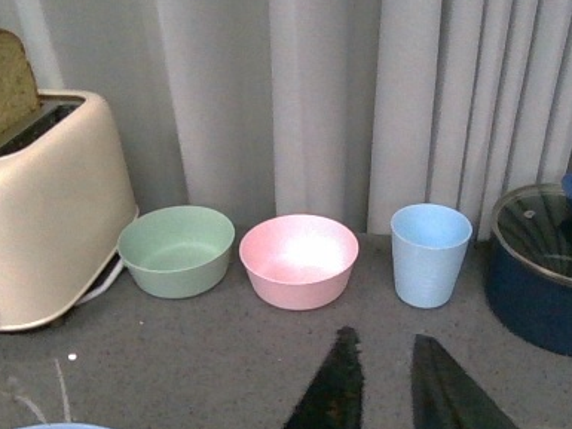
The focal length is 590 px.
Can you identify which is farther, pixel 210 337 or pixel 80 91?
pixel 80 91

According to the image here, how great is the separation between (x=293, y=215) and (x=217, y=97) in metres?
0.15

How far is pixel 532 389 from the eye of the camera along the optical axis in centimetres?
48.1

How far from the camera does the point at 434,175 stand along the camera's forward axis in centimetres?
63.0

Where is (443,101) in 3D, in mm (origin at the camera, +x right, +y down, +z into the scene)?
(157, -112, 579)

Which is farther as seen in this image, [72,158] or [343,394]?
[72,158]

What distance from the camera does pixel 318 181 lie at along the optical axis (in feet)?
2.14

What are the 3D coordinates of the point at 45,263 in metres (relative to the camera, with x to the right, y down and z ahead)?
(-0.212, 0.043, 0.535)

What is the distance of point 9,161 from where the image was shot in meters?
0.50

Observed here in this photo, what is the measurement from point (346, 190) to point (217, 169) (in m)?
0.15

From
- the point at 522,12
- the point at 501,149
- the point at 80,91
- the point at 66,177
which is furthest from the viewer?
the point at 80,91

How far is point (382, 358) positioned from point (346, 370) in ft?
1.48

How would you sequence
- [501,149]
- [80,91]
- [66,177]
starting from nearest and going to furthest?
[66,177]
[501,149]
[80,91]

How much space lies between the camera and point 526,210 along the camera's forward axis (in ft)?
1.82

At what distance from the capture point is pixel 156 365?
52.3cm

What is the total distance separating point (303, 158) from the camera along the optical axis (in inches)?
25.00

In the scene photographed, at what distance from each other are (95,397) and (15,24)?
0.40m

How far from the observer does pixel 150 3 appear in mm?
601

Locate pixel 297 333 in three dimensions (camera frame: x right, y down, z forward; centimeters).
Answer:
(1.2, 11.0, 55.0)

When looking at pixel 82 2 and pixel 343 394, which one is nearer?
pixel 343 394

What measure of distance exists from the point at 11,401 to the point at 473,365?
0.39m

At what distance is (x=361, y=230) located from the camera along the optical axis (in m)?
0.71

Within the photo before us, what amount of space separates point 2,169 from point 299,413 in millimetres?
479
